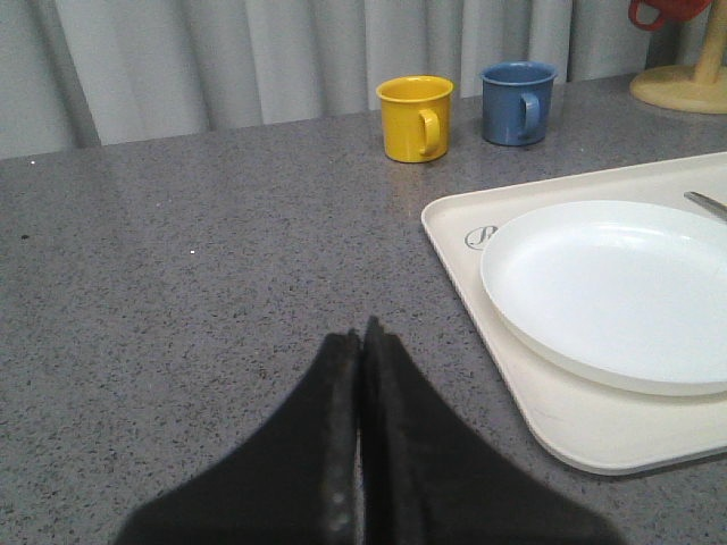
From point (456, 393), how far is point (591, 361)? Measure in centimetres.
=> Just about 7.9 centimetres.
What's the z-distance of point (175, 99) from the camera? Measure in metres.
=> The camera is 0.664 metres from point (175, 99).
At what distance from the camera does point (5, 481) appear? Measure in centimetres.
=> 28.2 centimetres or so.
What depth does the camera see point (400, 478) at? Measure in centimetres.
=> It's about 6.9 centimetres away.
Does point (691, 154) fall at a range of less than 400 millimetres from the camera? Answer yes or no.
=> no
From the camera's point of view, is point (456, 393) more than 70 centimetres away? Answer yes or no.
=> no
